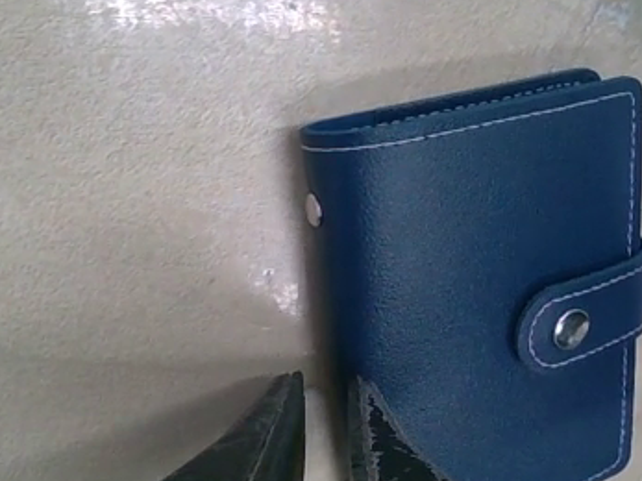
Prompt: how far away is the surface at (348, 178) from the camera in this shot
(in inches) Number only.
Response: 5.3

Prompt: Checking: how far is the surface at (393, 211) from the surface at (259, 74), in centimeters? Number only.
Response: 3.6

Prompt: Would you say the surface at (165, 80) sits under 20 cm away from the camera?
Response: yes

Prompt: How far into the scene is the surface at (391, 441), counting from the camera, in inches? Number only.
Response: 4.1

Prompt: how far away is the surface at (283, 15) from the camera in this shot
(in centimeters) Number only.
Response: 13.6

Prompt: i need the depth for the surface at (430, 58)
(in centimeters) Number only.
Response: 15.0

